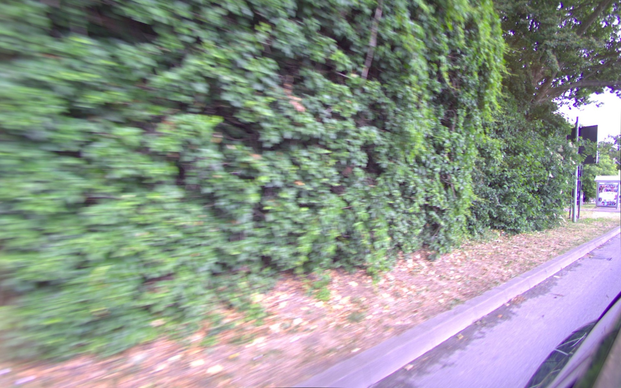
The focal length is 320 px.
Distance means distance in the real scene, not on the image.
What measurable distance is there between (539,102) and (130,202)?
1437 centimetres

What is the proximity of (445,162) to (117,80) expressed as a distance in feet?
16.2

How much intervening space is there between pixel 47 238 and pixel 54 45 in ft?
3.57

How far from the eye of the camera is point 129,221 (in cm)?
228

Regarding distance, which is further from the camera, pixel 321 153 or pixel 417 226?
pixel 417 226

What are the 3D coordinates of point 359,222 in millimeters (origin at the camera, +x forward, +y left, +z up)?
(4069, -674, -394)

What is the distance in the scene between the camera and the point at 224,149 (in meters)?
2.84

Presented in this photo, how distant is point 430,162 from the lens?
16.7ft

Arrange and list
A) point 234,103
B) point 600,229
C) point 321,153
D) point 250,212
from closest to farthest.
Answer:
point 234,103
point 250,212
point 321,153
point 600,229

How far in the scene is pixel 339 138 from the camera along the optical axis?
3487 millimetres

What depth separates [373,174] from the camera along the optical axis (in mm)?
4288

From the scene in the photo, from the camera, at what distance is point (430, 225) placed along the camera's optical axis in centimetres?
590

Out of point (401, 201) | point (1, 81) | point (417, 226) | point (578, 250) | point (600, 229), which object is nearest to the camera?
point (1, 81)

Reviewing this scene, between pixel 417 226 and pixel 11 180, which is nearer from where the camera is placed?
pixel 11 180

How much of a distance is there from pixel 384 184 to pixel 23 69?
11.7 feet

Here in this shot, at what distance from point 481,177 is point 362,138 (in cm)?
584

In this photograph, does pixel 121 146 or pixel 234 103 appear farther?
pixel 234 103

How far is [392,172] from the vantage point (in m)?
4.31

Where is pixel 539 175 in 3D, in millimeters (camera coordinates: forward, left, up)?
(9120, -6636, 413)

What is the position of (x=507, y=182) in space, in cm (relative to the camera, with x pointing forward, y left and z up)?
(881, -552, 21)

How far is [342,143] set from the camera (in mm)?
3471

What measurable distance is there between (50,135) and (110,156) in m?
0.33

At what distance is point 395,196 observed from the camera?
5.08 meters
